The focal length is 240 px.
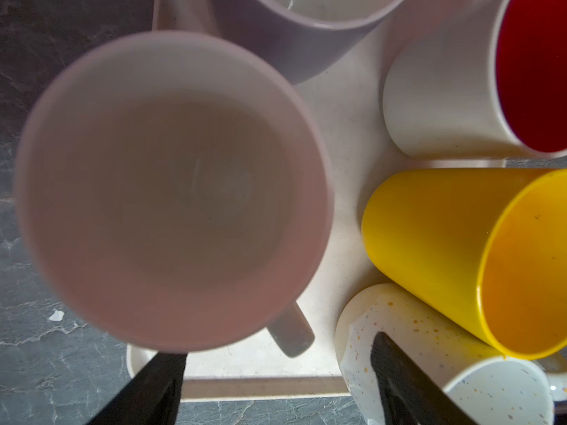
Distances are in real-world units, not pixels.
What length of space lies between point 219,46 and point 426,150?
0.494ft

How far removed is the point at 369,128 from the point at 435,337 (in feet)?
0.433

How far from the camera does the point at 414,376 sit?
0.236ft

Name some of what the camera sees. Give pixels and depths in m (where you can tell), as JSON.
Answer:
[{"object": "plain white cup", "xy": [174, 191]}, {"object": "lavender cup", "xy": [291, 40], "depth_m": 0.090}]

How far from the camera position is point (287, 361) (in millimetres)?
196

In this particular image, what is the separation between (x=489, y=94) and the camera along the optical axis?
10.6cm

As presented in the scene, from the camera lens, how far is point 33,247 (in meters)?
0.059

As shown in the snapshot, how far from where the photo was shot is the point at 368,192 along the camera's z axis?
18.6 cm

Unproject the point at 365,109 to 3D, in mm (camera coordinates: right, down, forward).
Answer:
(60, -71, 176)

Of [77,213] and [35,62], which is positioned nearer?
[77,213]

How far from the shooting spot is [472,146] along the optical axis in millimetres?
130

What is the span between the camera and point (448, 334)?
0.127 metres

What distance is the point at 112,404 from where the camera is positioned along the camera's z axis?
0.062 m

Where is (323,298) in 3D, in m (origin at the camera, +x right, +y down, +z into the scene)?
(0.031, 0.065, 0.193)

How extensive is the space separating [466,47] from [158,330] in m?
0.166

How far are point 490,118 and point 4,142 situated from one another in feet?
0.848

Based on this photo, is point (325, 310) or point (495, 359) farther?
point (325, 310)

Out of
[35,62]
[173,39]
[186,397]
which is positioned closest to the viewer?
[173,39]
